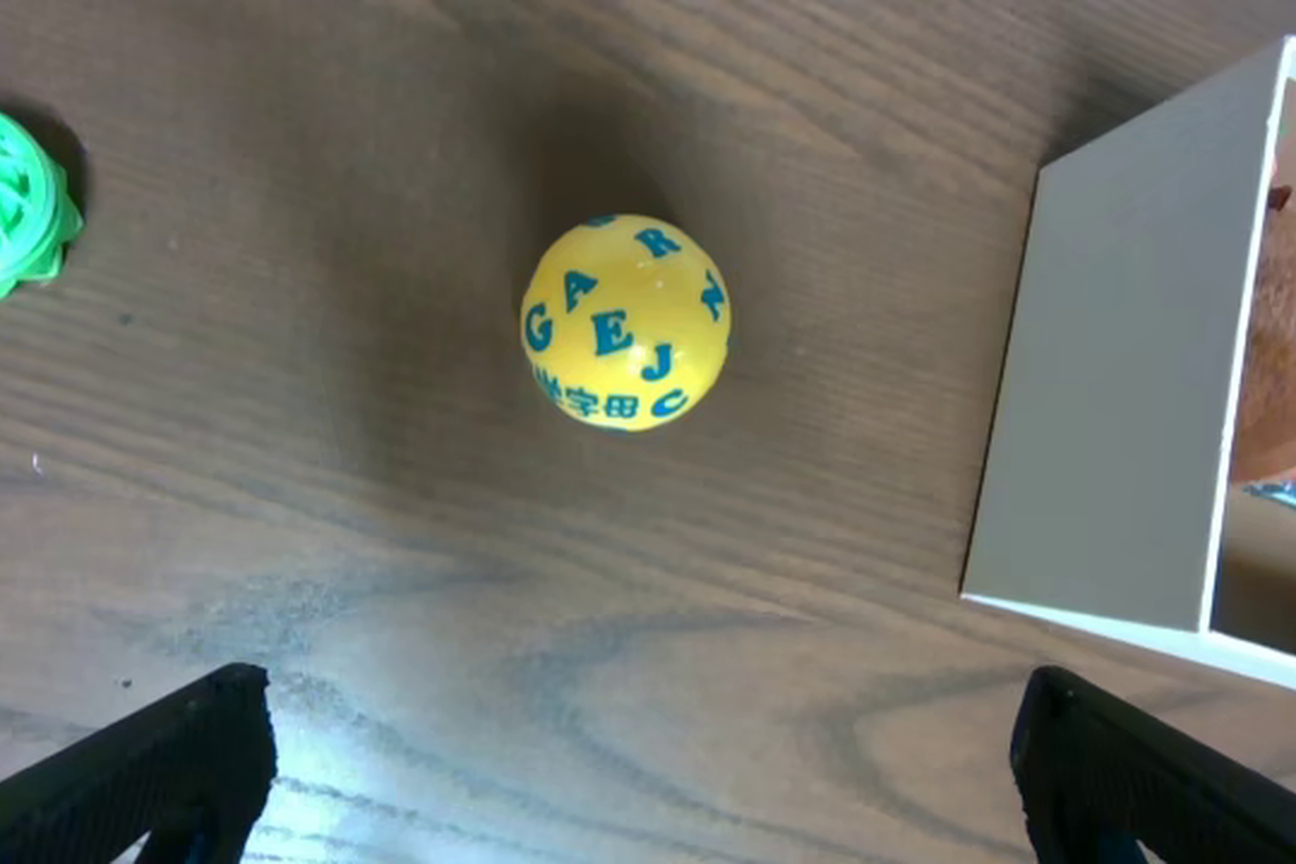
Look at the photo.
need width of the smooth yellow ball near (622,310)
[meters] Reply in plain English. For the smooth yellow ball near (622,310), the width is 0.06 m.
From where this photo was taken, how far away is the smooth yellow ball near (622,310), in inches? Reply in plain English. The smooth yellow ball near (622,310) lies at roughly 8 in from the camera.
